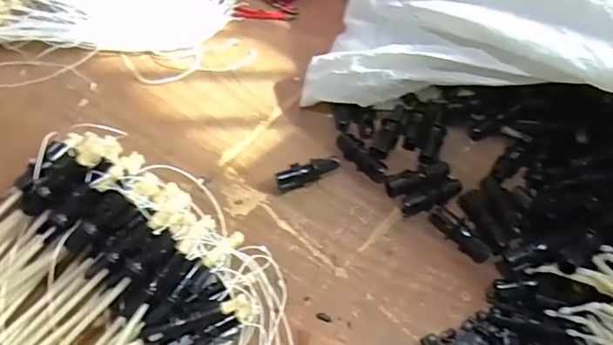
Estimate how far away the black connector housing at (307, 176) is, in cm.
52.7
